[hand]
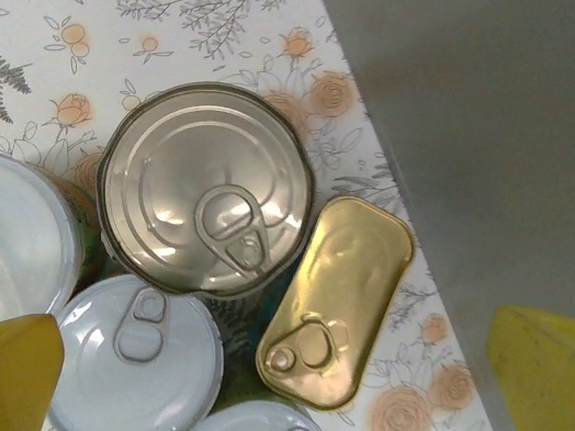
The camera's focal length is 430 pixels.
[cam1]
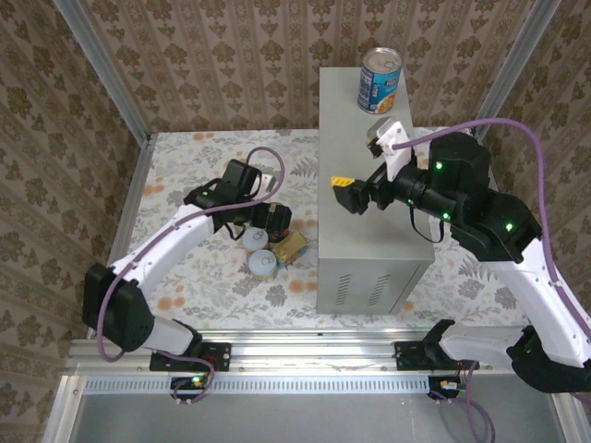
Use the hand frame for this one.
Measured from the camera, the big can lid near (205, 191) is 146 mm away.
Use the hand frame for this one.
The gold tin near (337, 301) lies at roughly 208 mm from the camera.
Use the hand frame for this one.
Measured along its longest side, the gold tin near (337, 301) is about 99 mm.
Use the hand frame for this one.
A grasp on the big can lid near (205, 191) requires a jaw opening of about 74 mm.
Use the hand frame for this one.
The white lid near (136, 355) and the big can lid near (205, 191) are 84 mm apart.
